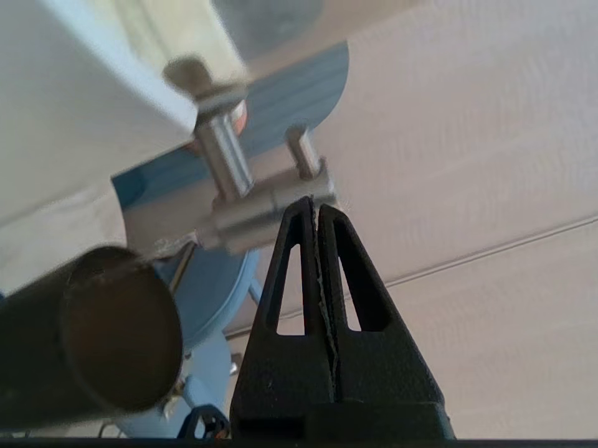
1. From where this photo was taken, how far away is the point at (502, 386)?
Its depth is about 140.5 centimetres.
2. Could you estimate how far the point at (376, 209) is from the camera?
That's 121.9 centimetres.
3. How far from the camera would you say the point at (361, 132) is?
Approximately 114.5 centimetres.
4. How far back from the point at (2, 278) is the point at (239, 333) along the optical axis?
It's 102.8 centimetres farther away.
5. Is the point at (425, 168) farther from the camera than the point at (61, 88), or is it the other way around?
The point at (425, 168) is deeper.
